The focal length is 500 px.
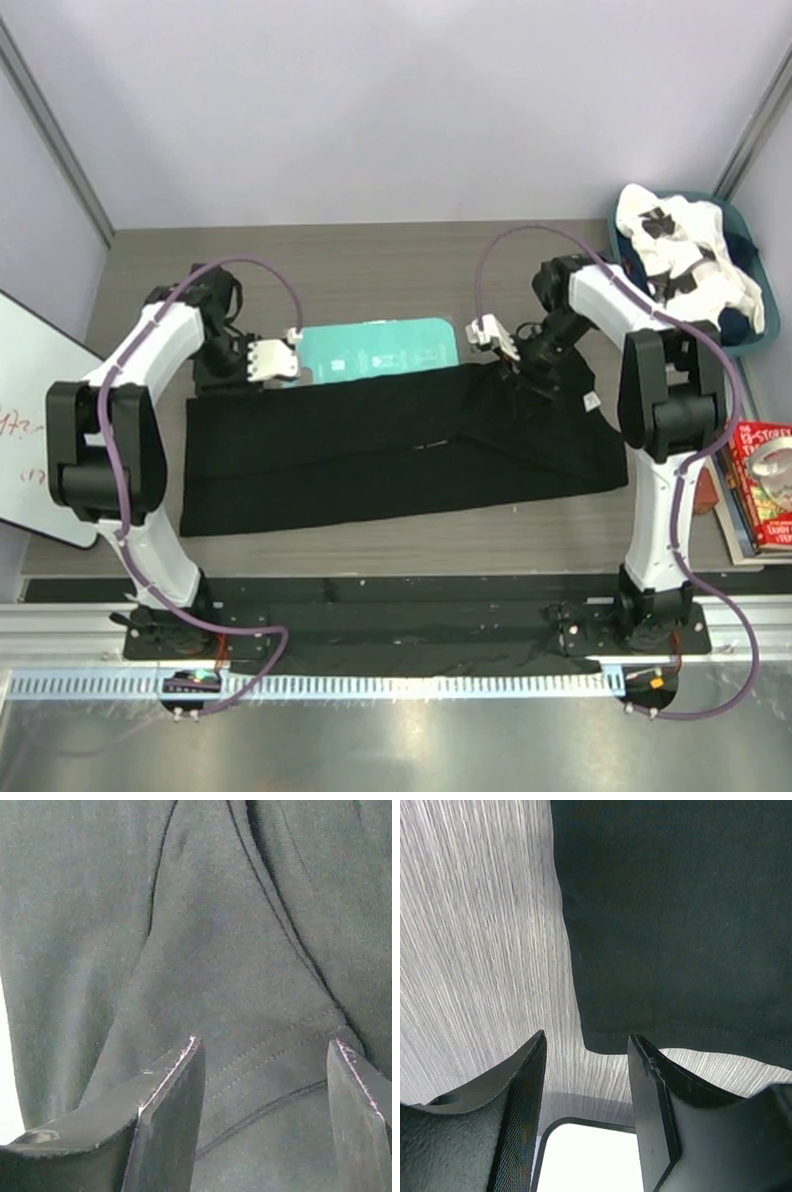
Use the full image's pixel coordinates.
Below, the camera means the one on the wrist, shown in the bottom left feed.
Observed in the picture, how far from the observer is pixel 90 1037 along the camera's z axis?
22.1cm

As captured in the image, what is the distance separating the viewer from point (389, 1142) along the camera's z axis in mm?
72

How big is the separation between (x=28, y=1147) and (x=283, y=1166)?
0.476ft

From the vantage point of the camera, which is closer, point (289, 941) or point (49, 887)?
point (289, 941)

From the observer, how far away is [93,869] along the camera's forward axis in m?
0.198

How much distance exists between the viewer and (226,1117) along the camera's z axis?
201 millimetres

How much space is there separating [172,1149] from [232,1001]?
0.088 metres

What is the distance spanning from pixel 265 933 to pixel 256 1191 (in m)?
0.108

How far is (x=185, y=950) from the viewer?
0.187 metres

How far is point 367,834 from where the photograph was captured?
0.476 feet

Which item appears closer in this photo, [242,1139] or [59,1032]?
[242,1139]

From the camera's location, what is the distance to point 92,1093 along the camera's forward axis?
0.734ft

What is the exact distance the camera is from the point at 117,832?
188 millimetres

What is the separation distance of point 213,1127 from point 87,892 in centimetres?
10.7

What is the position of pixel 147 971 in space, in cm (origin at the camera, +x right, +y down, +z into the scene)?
(-1.8, -1.0, 19.8)

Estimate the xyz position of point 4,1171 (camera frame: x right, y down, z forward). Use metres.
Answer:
(-0.017, 0.016, 0.049)

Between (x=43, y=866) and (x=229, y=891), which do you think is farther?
(x=43, y=866)
